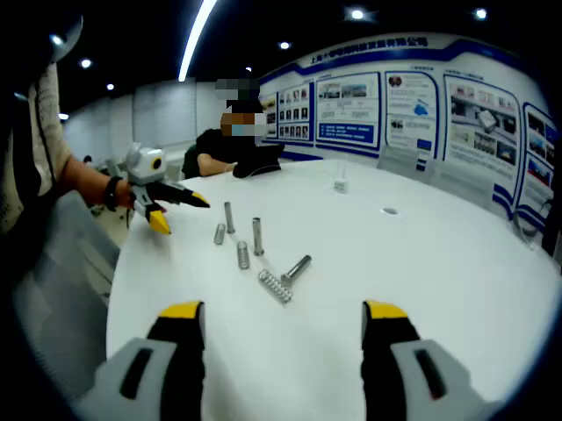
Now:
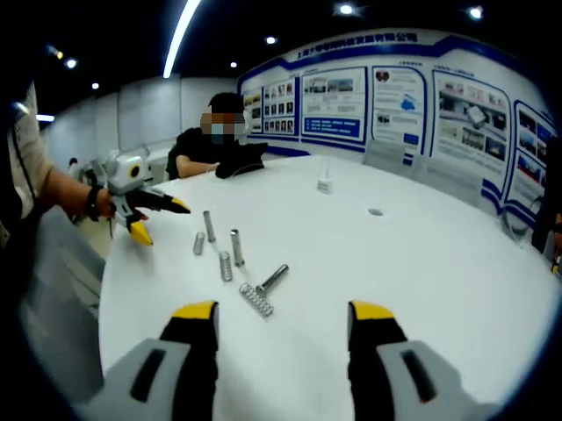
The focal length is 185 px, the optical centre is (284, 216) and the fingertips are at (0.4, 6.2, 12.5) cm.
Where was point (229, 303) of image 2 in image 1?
[246, 290]
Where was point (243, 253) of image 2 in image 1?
[262, 242]
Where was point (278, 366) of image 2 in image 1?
[294, 353]
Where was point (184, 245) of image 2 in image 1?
[204, 235]
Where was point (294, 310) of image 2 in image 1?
[313, 299]
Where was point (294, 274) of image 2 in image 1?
[315, 264]
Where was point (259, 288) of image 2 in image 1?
[284, 276]
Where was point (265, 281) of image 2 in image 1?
[290, 269]
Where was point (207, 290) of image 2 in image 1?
[224, 277]
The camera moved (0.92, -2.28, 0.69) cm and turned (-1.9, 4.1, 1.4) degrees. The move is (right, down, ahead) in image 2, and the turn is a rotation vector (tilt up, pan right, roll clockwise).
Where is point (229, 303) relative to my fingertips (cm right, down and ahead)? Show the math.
Match in image 1: (246, 290)
Lens distortion: too large to triangulate
Depth: about 19.9 cm
Right of the camera: about -6.6 cm
Down from the camera: about 10.6 cm
Offset = (right, down, depth) - fingertips = (-6.6, 10.6, 19.9) - (0.4, 6.2, 12.5) = (-7.0, 4.4, 7.4) cm
Would the fingertips close on that exact spot? no
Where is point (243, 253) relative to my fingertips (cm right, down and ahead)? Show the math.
Match in image 1: (262, 242)
Lens distortion: too large to triangulate
Depth: about 28.9 cm
Right of the camera: about -6.5 cm
Down from the camera: about 5.9 cm
Offset = (right, down, depth) - fingertips = (-6.5, 5.9, 28.9) - (0.4, 6.2, 12.5) = (-6.9, -0.3, 16.4) cm
Would the fingertips close on that exact spot? no
